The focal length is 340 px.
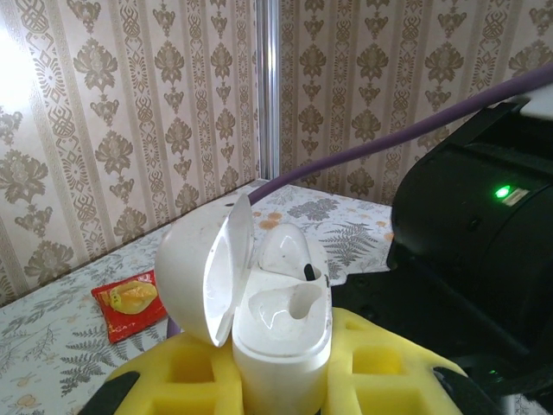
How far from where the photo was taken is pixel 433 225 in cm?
12.8

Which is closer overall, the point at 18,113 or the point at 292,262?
the point at 292,262

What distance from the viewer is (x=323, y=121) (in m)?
0.82

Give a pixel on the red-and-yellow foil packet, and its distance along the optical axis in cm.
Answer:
[129,301], 43.0 cm

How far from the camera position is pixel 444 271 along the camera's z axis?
0.415 feet

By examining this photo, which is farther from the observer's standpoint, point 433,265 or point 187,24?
point 187,24

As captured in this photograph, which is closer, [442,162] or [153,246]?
[442,162]

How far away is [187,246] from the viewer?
6.6 cm

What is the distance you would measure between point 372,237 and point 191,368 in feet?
1.90

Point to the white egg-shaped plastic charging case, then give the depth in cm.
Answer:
(282, 346), 6.2 cm

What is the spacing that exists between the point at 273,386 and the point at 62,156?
54.4cm

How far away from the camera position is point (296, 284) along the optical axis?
0.258ft

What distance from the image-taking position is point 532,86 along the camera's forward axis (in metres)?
0.13

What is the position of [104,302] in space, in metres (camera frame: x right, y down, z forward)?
(-0.228, 0.122, 0.434)

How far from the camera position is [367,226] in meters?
0.66

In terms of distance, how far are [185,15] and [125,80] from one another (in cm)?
18.0

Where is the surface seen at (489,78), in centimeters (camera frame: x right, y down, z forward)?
(38.5, -23.8, 61.1)

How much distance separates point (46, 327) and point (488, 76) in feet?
2.63

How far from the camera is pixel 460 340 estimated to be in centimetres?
11.6

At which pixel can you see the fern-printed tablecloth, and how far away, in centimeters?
(44, 354), 37.5 centimeters
